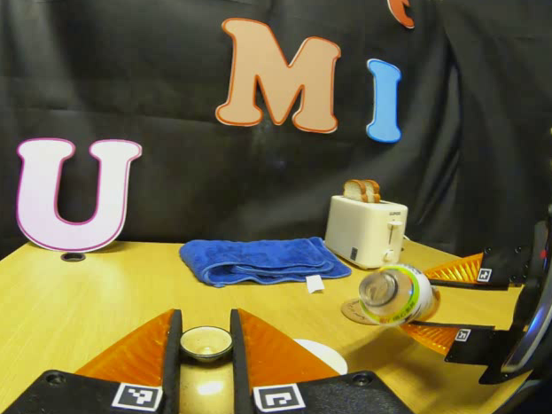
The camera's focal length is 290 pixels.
Input: i need the depth for the blue towel at x=262, y=260
Use a full sentence.
Output: Along the camera's viewing axis, the blue towel at x=262, y=260 is 61.1 centimetres out.
Input: Not the pixel distance, the real one: how far is the toaster at x=364, y=229 from the blue towel at x=262, y=260? Use a full sentence.
Output: Going straight from the toaster at x=364, y=229 to the blue towel at x=262, y=260 covers 27.5 centimetres.
Input: What distance is the point at x=161, y=17 from the camera at? Use a full sentence.
Output: Along the camera's viewing axis, the point at x=161, y=17 is 54.2 centimetres out.
Input: I'd like to know which is nearer the camera: the point at x=104, y=312 or the toaster at x=364, y=229. Use a full sentence.
Output: Between the toaster at x=364, y=229 and the point at x=104, y=312, the nearer to the camera turns out to be the point at x=104, y=312.
